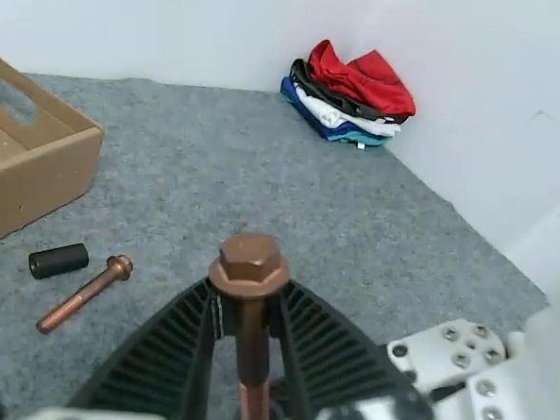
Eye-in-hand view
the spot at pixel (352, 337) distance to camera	3.7 in
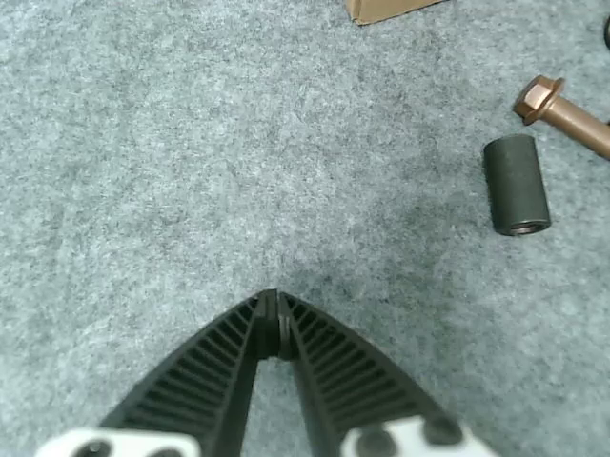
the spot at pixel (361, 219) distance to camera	6.5 in
